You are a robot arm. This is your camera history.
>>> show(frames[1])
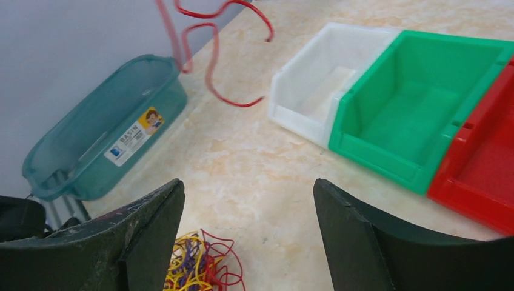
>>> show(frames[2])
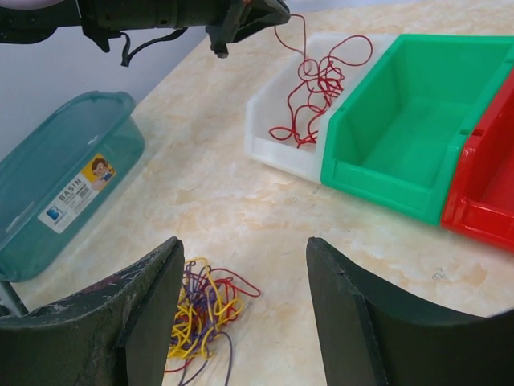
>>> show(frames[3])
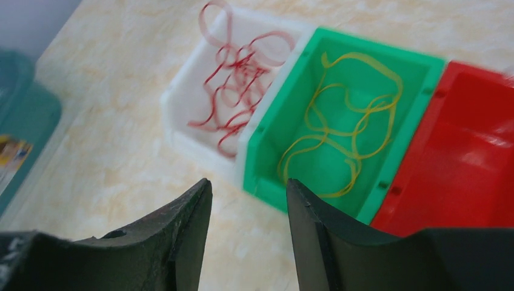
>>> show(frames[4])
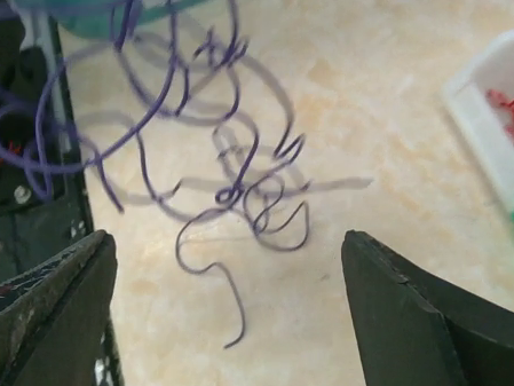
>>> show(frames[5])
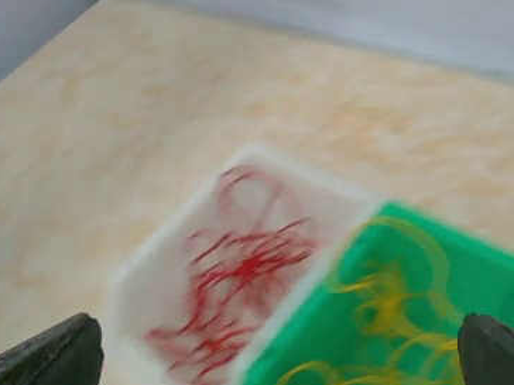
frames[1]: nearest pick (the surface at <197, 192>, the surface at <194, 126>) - the surface at <197, 192>
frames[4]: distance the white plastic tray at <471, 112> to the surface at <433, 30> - 0.13 meters
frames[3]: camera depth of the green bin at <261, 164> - 0.26 meters
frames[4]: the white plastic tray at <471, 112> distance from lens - 0.39 meters
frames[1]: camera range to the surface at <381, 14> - 0.52 meters
